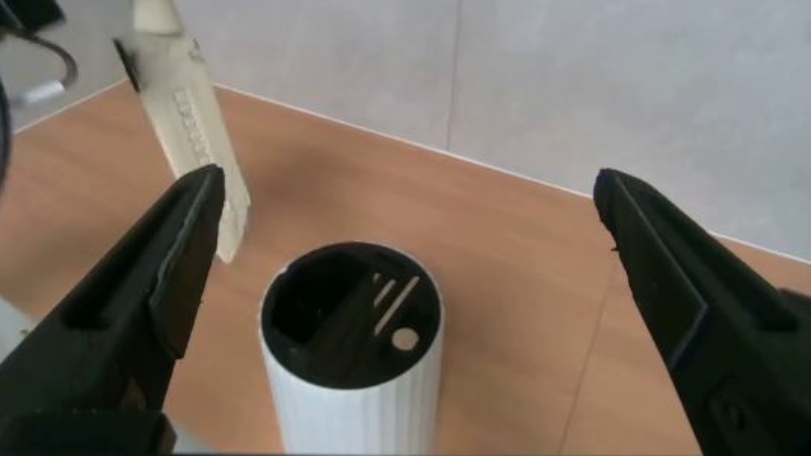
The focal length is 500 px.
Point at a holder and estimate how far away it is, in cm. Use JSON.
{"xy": [349, 406], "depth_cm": 35.4}
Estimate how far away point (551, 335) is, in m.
0.627
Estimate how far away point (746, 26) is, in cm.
57.9
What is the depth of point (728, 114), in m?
0.640
